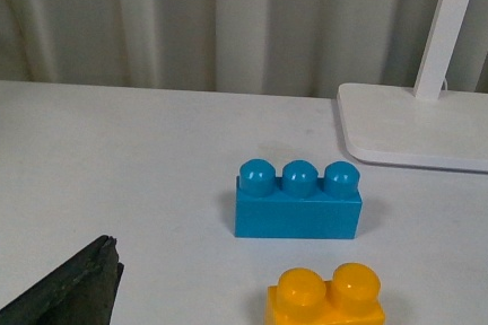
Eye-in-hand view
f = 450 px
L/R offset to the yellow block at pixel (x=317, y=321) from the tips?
Right by 2.3 centimetres.
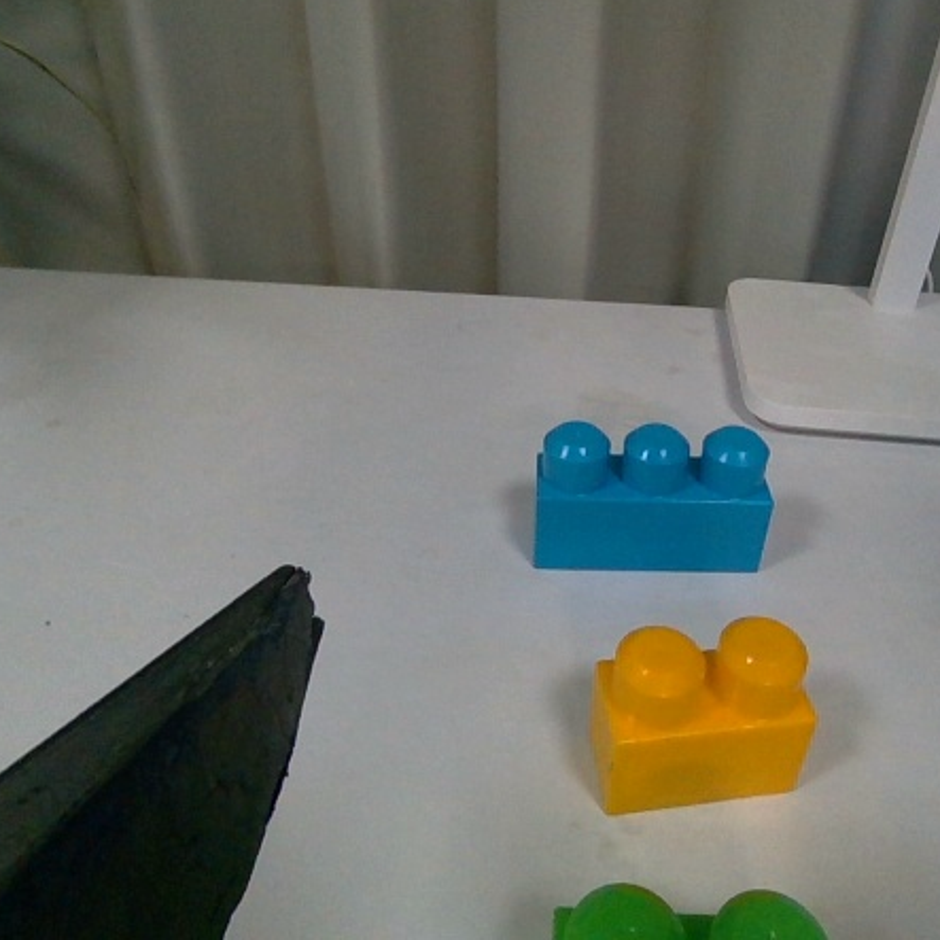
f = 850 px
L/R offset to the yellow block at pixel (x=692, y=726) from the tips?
Right by 2.4 centimetres.
